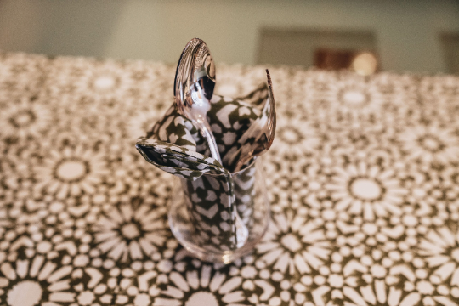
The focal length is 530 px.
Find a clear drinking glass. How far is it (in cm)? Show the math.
Location: (221, 213)
Opposite edges: (175, 236), (266, 190)
Apparent span = √((266 − 175)² + (236 − 190)²) = 102 px
Real span ≈ 8.3 cm
Distance from the camera = focal length × real span ÷ apparent span = 530 × 8.3 ÷ 102 = 43.1 cm
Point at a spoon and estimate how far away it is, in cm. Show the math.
Location: (196, 88)
Opposite edges: (190, 40), (212, 156)
Apparent span = √((212 − 190)² + (156 − 40)²) = 118 px
Real span ≈ 8.9 cm
Distance from the camera = focal length × real span ÷ apparent span = 530 × 8.9 ÷ 118 = 40.0 cm
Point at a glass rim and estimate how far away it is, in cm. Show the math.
Location: (235, 172)
Opposite edges: (202, 175), (257, 158)
Apparent span = √((257 − 202)² + (175 − 158)²) = 58 px
Real span ≈ 4.4 cm
Distance from the camera = focal length × real span ÷ apparent span = 530 × 4.4 ÷ 58 = 40.2 cm
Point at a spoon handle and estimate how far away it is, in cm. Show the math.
Location: (209, 139)
Opposite edges: (199, 121), (220, 162)
Apparent span = √((220 − 199)² + (162 − 121)²) = 46 px
Real span ≈ 3.4 cm
Distance from the camera = focal length × real span ÷ apparent span = 530 × 3.4 ÷ 46 = 39.2 cm
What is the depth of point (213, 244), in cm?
44.5
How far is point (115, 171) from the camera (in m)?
0.540
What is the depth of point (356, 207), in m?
0.503
